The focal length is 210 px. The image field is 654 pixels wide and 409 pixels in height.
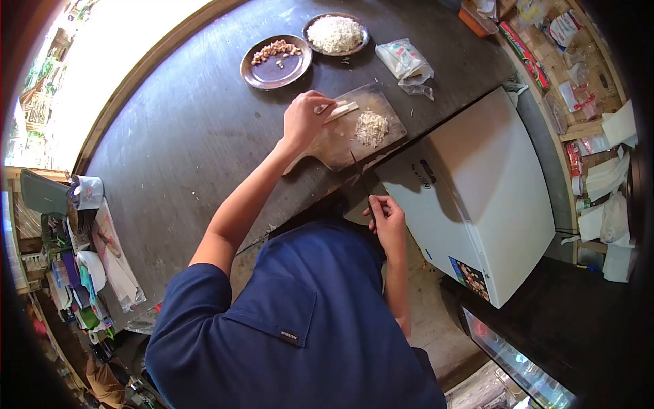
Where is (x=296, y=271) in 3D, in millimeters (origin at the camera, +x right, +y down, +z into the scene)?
(-45, 122, 326)

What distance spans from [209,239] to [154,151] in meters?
0.446

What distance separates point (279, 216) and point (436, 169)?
53.0 centimetres

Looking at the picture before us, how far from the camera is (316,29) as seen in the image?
454 millimetres

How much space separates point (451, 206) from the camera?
645 mm

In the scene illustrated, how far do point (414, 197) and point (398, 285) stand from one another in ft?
2.195

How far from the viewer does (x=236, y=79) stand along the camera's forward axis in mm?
484

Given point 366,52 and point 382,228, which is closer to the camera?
point 382,228

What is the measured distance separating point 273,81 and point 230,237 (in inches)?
15.48

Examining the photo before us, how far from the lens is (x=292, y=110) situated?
1.282 ft

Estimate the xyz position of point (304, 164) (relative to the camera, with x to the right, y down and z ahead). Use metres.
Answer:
(-0.047, -0.075, 0.486)

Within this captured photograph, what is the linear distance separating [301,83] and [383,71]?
0.228m

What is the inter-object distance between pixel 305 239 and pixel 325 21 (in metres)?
0.600

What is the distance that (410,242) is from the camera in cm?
135.4

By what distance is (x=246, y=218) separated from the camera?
0.381 m

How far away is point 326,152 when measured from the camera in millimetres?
473

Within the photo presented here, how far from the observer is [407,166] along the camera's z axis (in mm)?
840

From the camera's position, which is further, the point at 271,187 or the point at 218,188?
the point at 218,188

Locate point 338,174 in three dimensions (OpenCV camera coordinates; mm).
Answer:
(33, -52, 484)

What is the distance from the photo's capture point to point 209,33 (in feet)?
1.584
